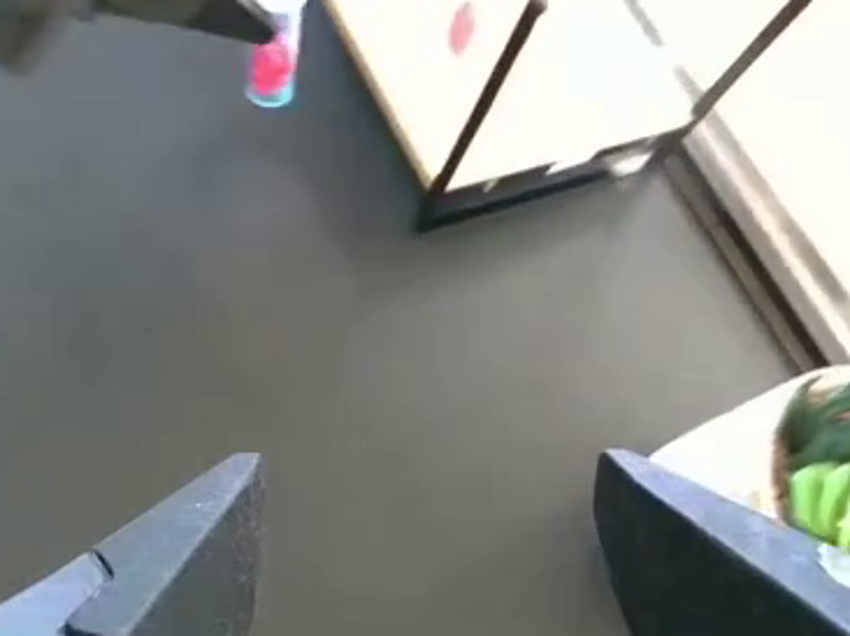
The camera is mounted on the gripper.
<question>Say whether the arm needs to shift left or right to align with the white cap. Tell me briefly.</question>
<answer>Easy: left.</answer>
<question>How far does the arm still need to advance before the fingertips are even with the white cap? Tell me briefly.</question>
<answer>25.8cm or so.</answer>
